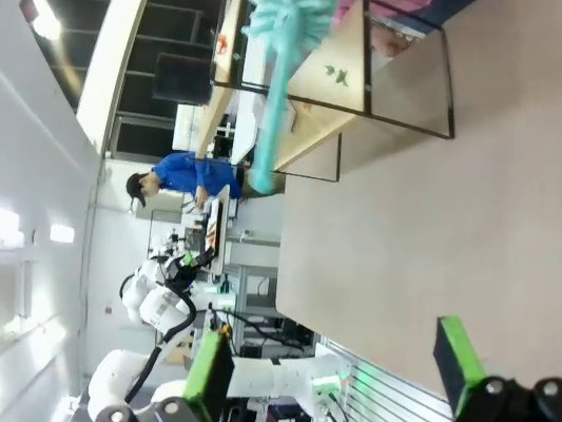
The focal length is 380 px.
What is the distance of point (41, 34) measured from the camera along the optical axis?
411.6 cm

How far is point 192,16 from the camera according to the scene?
5.620 m

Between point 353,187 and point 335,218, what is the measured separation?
0.327ft

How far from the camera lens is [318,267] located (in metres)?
0.940

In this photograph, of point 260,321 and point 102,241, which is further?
point 102,241

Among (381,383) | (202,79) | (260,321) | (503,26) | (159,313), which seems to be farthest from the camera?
(260,321)

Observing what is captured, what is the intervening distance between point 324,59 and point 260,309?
1980 mm

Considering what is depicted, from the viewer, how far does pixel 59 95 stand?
10.890 feet

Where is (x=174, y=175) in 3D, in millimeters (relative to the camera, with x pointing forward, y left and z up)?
(2586, 738, 248)

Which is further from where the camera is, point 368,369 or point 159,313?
point 159,313

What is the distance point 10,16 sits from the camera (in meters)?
1.894

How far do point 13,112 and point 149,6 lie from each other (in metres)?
3.969

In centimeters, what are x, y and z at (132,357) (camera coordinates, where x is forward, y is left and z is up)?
(99.2, 42.8, -41.7)

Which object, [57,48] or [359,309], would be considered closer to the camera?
[359,309]

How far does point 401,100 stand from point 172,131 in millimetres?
5355

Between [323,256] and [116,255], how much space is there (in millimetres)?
5149

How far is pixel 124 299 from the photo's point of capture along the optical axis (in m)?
2.116

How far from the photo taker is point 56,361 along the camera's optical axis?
3.968 meters

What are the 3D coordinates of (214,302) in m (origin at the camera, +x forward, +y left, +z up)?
(2.408, 0.430, -0.588)

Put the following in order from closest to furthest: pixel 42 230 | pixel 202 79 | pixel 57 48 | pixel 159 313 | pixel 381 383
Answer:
1. pixel 202 79
2. pixel 381 383
3. pixel 159 313
4. pixel 42 230
5. pixel 57 48

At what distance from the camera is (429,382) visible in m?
0.499

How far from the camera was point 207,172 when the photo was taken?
2.599m

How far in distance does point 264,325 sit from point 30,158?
2.483 metres
